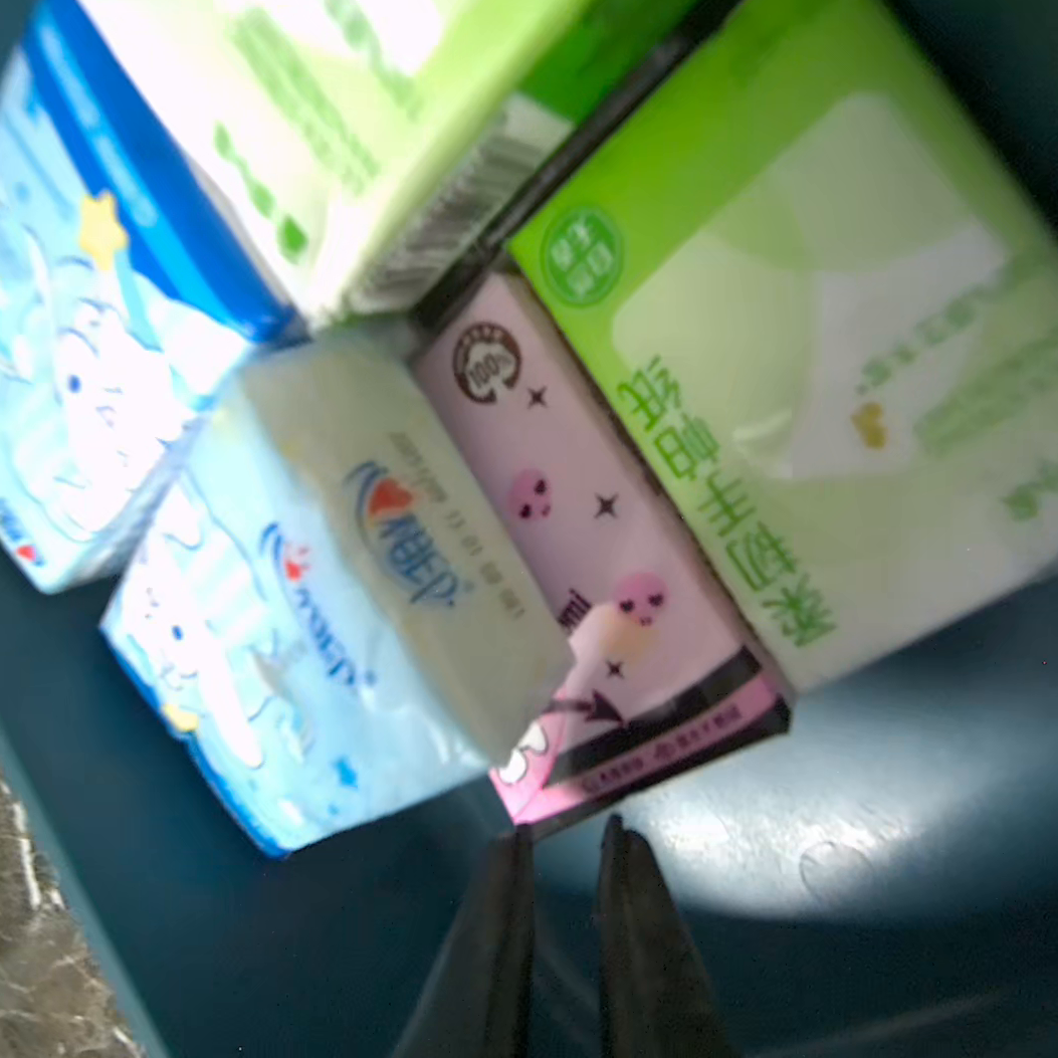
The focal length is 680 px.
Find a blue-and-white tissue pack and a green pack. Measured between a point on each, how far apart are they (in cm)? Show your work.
Blue-and-white tissue pack: at (329, 624), depth ≈ 8.3 cm
Green pack: at (891, 407), depth ≈ 7.5 cm
Difference across the image ≈ 6.9 cm
Depth difference = 8.3 - 7.5 = 0.8 cm
Total distance = √(difference across the image² + depth difference²) = √(6.9² + 0.8²) = 6.9 cm
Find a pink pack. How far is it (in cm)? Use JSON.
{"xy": [677, 691], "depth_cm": 8.9}
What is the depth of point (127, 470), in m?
0.10
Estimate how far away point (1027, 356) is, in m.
0.07
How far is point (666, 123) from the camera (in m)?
0.08
